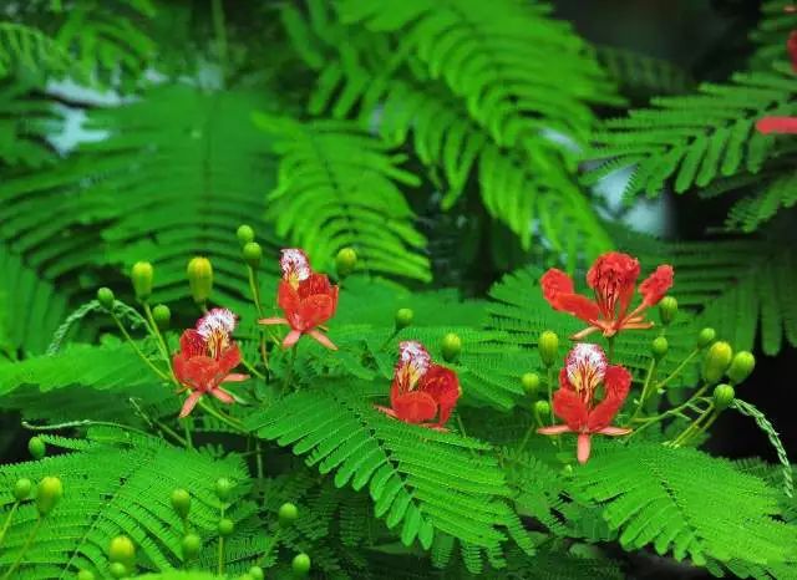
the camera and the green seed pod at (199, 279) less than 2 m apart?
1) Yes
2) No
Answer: 1) Yes
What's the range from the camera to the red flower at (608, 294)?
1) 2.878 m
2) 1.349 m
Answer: 2) 1.349 m
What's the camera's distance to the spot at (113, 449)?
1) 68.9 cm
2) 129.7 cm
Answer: 2) 129.7 cm
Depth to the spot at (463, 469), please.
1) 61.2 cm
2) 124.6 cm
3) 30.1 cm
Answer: 2) 124.6 cm
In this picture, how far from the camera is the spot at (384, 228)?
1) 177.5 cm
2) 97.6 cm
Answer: 1) 177.5 cm
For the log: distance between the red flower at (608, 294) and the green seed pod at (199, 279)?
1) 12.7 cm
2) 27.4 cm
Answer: 2) 27.4 cm
